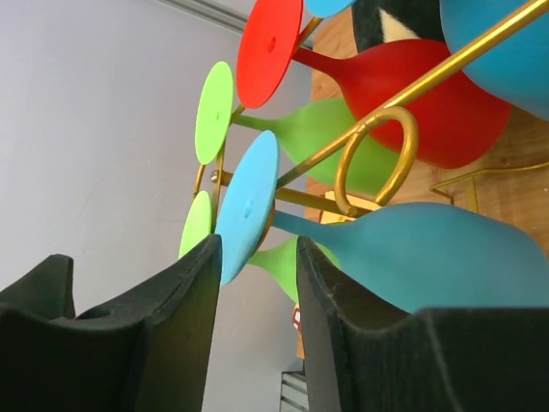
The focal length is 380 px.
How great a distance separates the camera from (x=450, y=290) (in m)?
0.179

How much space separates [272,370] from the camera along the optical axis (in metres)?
0.738

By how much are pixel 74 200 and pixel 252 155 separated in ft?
1.768

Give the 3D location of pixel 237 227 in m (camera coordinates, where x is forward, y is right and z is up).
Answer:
(0.179, -0.017, -0.010)

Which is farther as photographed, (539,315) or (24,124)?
(24,124)

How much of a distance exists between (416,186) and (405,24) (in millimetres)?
241

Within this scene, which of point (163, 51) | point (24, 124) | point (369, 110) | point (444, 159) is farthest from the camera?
point (163, 51)

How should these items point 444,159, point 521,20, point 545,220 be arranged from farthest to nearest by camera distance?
point 545,220, point 444,159, point 521,20

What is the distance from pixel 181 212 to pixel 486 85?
1.921 ft

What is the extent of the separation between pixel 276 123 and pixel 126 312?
237 mm

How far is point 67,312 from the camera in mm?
238

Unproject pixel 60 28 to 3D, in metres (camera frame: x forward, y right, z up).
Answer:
(0.650, -0.380, 0.315)

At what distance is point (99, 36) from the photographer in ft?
2.238

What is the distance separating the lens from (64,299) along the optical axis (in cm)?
23.7

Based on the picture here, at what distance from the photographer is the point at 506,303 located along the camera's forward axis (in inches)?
7.25

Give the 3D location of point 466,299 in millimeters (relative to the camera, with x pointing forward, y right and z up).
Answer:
(180, 92, -45)

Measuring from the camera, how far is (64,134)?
627mm

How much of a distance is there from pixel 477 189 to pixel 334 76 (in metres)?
0.304

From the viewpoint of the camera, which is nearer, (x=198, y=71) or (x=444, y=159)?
(x=444, y=159)

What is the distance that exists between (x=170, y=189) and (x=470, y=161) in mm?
548

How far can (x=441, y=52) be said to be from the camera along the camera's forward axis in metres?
0.230

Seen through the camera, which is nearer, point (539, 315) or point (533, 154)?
point (539, 315)

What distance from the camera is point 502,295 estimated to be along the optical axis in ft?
0.603
